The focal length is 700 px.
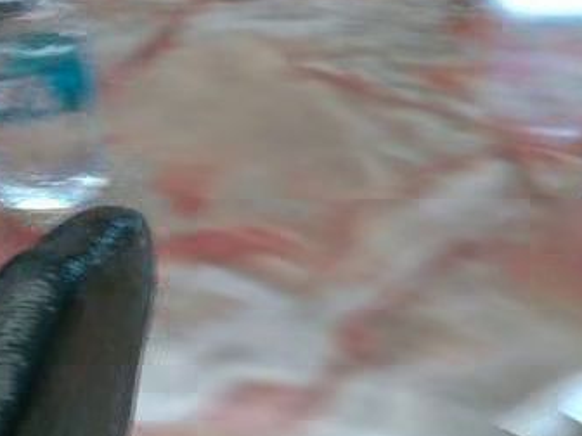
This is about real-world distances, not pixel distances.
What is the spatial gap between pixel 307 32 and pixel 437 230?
0.856 ft

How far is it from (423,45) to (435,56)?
0.066 ft

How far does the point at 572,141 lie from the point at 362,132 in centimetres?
10.3

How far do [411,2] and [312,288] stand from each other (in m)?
0.371

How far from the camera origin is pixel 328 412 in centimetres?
20.3

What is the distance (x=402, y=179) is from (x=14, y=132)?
16.3 cm

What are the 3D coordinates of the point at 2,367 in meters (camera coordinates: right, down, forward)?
(-0.025, 0.013, 0.061)

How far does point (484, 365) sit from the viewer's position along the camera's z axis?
21.7cm

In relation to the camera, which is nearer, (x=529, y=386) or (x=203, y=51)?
(x=529, y=386)

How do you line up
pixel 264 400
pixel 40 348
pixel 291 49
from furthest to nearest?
pixel 291 49 → pixel 264 400 → pixel 40 348

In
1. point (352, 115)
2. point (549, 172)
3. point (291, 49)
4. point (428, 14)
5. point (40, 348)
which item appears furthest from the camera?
point (428, 14)

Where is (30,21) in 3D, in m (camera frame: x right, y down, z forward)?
(-0.094, -0.070, 0.264)

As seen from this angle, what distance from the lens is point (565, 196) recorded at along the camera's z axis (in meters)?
0.304

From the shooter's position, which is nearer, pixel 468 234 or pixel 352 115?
pixel 468 234

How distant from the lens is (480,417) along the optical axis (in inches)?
7.82

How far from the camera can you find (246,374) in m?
0.217

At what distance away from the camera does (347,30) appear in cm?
50.4

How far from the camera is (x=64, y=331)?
0.219 ft

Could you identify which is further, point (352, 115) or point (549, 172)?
point (352, 115)

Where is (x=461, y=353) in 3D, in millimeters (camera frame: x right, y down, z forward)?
(54, 44, 223)

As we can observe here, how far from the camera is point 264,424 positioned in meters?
0.199

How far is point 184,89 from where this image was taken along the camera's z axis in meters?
0.419

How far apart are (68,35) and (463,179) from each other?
17.5cm
